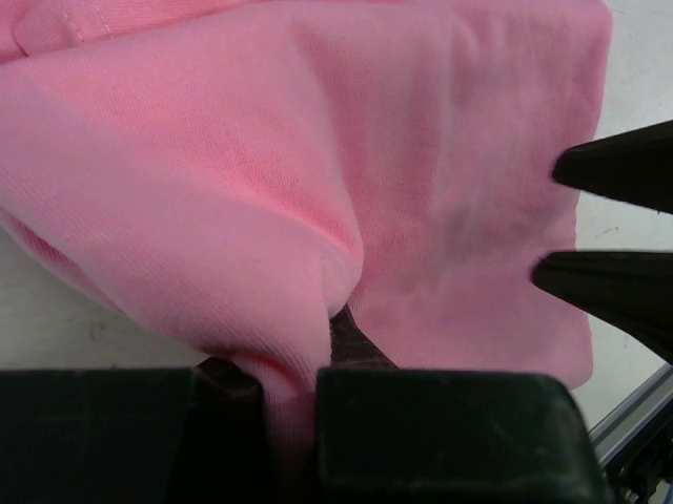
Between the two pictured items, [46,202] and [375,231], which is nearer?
[46,202]

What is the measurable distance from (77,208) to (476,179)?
14.7 cm

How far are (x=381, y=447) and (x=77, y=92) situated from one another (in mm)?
96

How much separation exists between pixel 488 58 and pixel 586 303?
0.342 ft

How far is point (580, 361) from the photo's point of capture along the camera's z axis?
8.16 inches

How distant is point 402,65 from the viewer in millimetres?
139

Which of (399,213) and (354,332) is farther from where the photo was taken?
(399,213)

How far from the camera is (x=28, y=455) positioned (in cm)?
3.1

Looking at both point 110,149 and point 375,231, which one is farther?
point 375,231

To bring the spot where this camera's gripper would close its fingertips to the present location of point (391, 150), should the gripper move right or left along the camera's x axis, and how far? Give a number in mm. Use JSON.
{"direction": "right", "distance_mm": 28}

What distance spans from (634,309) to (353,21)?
11.3 cm

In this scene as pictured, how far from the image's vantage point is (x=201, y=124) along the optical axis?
104 millimetres

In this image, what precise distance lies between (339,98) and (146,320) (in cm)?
8.9

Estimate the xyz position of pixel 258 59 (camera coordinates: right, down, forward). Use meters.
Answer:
(-0.019, -0.054, 0.112)

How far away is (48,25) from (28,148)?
3.5cm

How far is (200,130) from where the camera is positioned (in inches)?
4.08

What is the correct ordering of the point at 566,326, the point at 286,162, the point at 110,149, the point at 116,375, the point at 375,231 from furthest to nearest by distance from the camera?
the point at 566,326, the point at 375,231, the point at 286,162, the point at 110,149, the point at 116,375

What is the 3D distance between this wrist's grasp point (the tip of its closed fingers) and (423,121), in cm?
7.7

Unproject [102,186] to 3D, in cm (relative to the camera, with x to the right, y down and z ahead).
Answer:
(-4.7, -1.5, 8.6)

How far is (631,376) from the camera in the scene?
1.109 feet

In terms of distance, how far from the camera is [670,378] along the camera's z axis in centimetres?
38.0

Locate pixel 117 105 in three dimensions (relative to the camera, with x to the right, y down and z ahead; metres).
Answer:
(-0.048, -0.034, 0.093)

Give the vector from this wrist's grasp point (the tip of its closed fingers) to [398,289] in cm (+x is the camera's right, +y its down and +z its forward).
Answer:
(3.3, -0.4, 1.4)

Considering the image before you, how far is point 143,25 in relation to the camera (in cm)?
10.2

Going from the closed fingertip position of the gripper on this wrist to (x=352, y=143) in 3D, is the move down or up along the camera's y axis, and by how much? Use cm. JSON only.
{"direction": "up", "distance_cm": 5.5}

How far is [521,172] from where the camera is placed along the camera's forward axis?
187 mm

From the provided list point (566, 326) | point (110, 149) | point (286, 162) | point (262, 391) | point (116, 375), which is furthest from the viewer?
point (566, 326)
